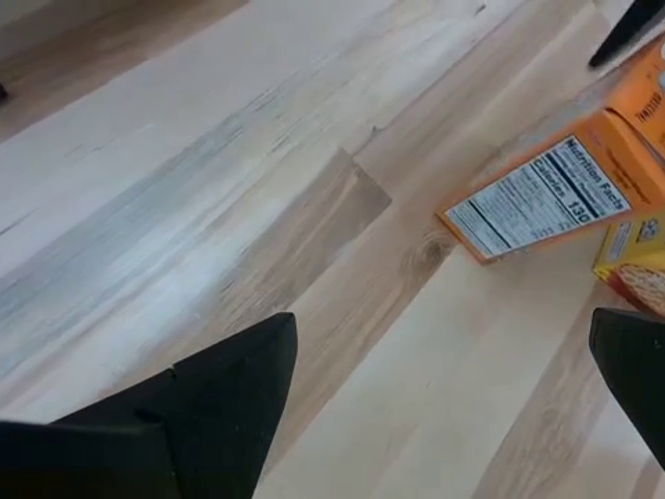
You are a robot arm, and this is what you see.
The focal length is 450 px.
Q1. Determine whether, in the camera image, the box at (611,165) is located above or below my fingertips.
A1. Above.

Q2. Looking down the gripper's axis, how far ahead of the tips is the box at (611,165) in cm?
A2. Approx. 7.0 cm.

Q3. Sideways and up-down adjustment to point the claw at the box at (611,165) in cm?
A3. Right 6.7 cm; up 2.9 cm.

